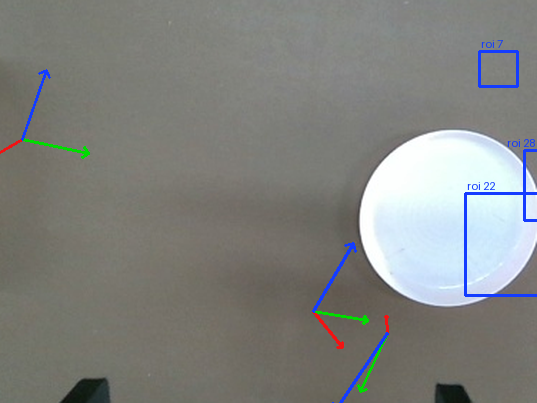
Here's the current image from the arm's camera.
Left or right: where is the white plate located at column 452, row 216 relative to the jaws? right
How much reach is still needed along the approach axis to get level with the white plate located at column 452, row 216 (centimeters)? 41.3
